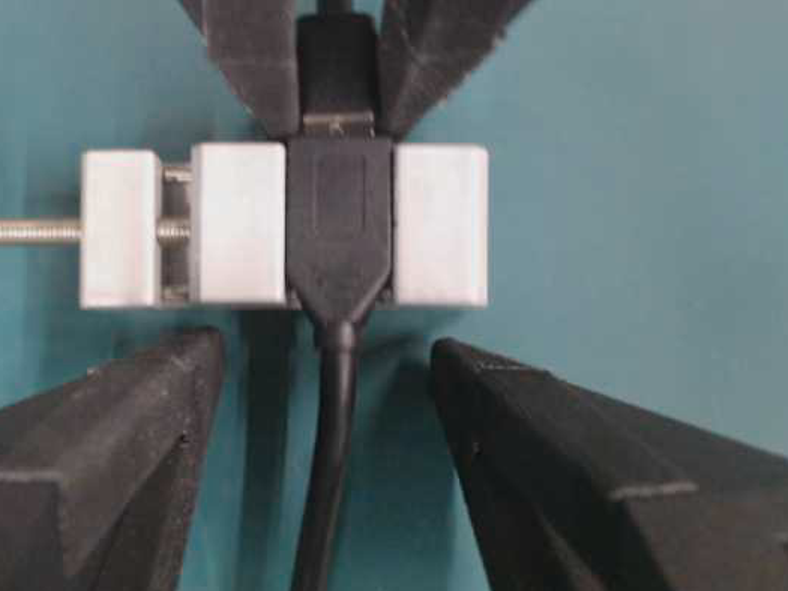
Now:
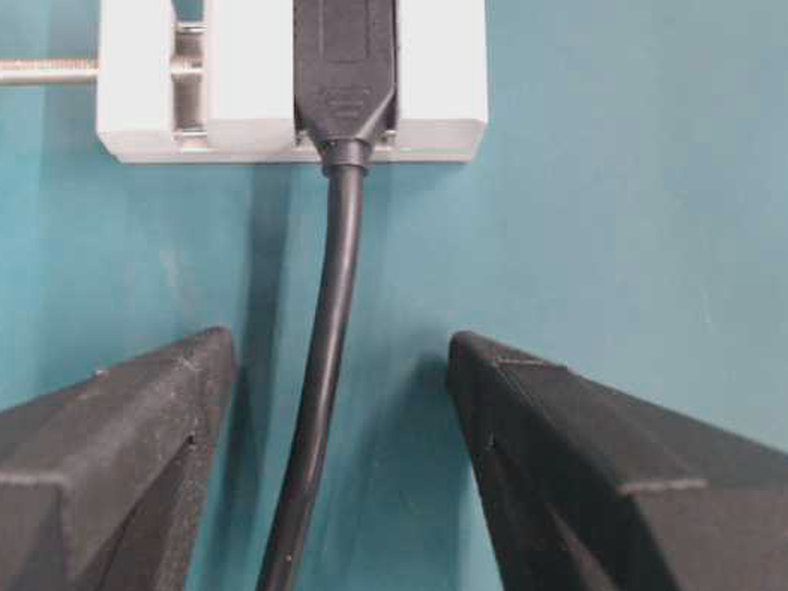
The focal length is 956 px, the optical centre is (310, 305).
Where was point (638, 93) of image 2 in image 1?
[646, 241]
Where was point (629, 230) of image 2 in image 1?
[636, 388]
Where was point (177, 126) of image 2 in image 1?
[164, 288]
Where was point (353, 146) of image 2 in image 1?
[346, 328]
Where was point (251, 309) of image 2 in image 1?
[241, 471]
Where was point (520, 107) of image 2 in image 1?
[522, 256]
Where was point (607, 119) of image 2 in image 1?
[613, 268]
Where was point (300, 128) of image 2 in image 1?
[291, 292]
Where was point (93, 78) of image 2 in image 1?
[76, 242]
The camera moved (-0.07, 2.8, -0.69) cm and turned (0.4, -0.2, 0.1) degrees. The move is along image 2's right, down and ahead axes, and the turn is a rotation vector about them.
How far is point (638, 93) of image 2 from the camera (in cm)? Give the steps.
Match in image 1: (646, 241)
Lens distortion: small
Without the rotation = (646, 241) rotated by (-0.4, 0.2, -0.1) degrees = (649, 247)
Parallax in y = 247 − 93 = 154 px
Pixels from centre = 247 − 305 = -58 px
Depth = (focal length × move down − pixels from centre × move ahead) / parallax = (956 × 2.8 − (-58) × (-0.69)) / 154 = (2676.8 − 40.02) / 154 = 2636.78 / 154 = 17.1 cm
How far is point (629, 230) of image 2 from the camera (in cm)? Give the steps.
Match in image 1: (636, 388)
Lens distortion: small
Without the rotation = (636, 388) rotated by (-0.4, 0.2, -0.1) degrees = (640, 394)
Parallax in y = 394 − 230 = 164 px
Pixels from centre = 394 − 305 = 89 px
Depth = (focal length × move down − pixels from centre × move ahead) / parallax = (956 × 2.8 − 89 × (-0.69)) / 164 = (2676.8 − (-61.41)) / 164 = 2738.21 / 164 = 16.7 cm
